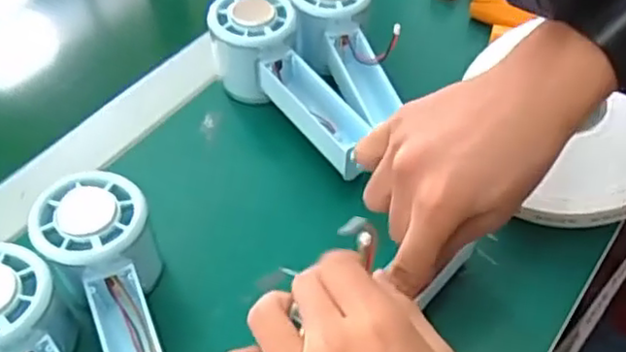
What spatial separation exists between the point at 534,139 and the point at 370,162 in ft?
0.304

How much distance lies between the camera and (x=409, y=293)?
0.326 meters

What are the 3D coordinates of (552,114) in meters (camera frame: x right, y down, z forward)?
(0.114, -0.029, 0.310)

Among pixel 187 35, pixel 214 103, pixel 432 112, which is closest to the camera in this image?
pixel 432 112

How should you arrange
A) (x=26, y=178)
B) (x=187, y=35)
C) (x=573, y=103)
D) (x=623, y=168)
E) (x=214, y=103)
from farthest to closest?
(x=187, y=35), (x=214, y=103), (x=26, y=178), (x=623, y=168), (x=573, y=103)

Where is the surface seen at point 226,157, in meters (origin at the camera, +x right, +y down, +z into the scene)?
(-0.059, -0.012, 0.472)

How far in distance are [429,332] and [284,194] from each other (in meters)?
0.197

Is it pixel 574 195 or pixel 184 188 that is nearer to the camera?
pixel 574 195

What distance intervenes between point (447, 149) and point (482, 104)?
0.027 m

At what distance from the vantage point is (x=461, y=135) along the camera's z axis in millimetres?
318

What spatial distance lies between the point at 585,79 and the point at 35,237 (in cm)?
28.2

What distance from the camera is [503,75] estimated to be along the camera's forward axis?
0.319m

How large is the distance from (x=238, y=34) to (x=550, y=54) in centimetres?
20.9

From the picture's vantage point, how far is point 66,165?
446 mm

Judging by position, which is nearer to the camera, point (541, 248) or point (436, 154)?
point (436, 154)

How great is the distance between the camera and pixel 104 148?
0.459 meters

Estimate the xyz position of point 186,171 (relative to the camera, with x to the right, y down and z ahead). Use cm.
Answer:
(-8.6, -0.3, 46.6)

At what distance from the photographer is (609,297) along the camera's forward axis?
43.3cm

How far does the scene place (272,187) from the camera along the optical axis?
0.463 meters

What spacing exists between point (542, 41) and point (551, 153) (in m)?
0.054

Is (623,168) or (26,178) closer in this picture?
(623,168)

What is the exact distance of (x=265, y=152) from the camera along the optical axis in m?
0.473

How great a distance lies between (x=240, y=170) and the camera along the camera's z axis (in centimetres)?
46.9
